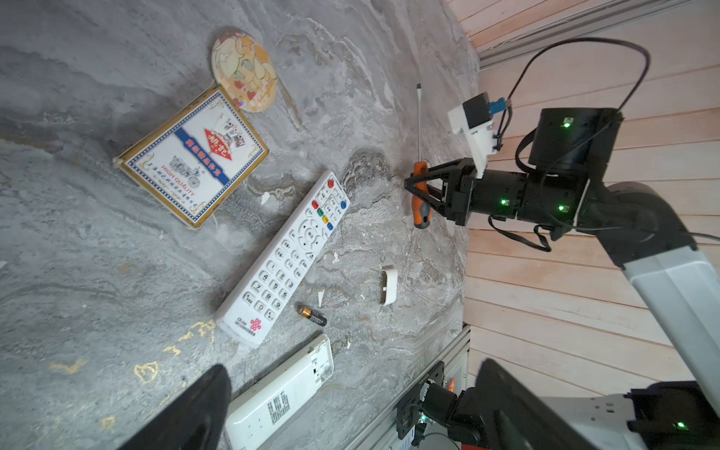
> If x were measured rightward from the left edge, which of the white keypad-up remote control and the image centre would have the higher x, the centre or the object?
the centre
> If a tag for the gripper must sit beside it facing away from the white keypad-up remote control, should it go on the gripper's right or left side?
right
